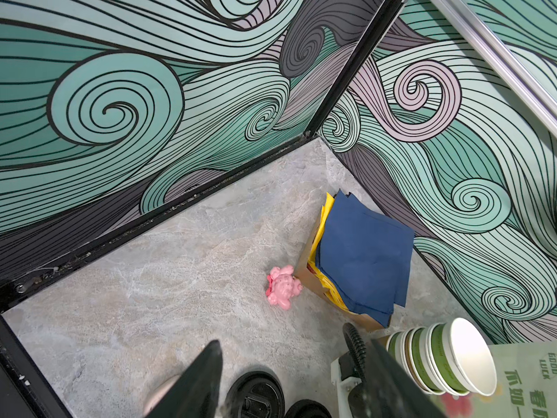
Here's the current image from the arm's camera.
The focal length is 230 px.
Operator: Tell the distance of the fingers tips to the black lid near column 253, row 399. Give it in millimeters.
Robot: 314 millimeters
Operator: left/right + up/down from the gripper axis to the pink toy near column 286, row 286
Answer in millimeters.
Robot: left by 10 millimeters, then down by 206 millimeters
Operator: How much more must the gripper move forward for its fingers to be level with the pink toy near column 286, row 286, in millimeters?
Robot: 260 millimeters
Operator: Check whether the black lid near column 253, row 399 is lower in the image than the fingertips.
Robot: yes
